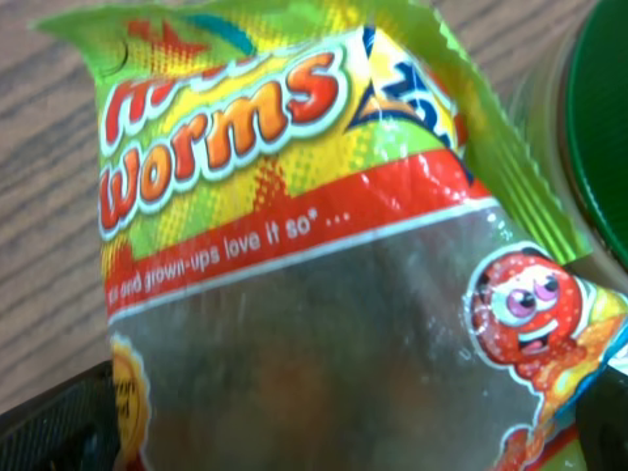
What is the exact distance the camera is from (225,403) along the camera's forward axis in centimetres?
6.9

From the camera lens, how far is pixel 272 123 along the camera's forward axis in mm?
64

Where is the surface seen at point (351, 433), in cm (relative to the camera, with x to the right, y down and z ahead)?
(0.6, 3.1, 6.6)

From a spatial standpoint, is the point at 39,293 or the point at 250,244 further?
the point at 39,293

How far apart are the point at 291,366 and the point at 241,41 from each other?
5.9 cm

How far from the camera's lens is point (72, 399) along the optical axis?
0.244 ft

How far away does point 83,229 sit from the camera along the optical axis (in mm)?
123

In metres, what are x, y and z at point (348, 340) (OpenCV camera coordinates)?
(0.005, 0.015, 0.062)

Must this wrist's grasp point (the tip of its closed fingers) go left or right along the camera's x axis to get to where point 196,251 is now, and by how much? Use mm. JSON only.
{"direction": "left", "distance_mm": 25}

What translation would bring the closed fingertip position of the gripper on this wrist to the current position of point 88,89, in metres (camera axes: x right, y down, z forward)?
(-0.071, -0.076, 0.032)

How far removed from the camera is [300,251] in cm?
6.2

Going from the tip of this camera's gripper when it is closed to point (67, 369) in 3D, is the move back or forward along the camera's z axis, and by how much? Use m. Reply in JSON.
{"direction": "forward", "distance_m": 0.023}

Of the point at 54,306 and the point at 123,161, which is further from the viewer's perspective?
the point at 54,306

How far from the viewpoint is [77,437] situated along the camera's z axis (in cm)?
7.3

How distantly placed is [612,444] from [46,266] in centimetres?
13.9

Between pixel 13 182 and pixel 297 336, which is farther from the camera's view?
pixel 13 182

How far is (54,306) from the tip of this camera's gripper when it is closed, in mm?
82

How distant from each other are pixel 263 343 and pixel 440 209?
0.109 feet

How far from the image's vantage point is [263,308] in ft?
0.214

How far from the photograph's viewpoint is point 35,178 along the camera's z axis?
0.407 ft

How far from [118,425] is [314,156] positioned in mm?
63

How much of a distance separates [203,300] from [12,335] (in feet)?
0.271

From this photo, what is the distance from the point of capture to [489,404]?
62 millimetres

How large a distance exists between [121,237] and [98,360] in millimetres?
57

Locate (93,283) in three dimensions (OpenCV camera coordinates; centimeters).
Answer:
(-6.0, 1.3, 12.1)
